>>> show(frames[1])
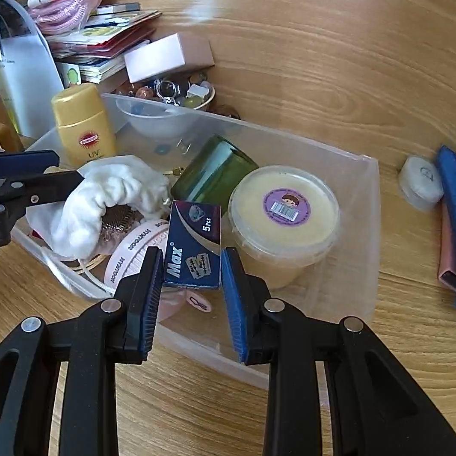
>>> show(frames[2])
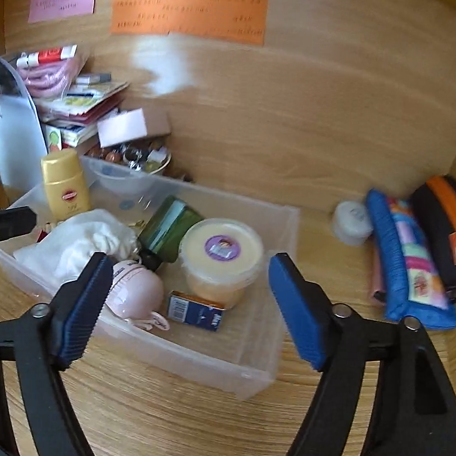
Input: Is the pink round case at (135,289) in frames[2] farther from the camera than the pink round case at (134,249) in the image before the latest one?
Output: Yes
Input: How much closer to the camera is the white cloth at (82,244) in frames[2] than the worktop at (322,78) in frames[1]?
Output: 2.5 inches
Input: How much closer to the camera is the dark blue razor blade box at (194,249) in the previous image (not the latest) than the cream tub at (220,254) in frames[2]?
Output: 3.1 inches
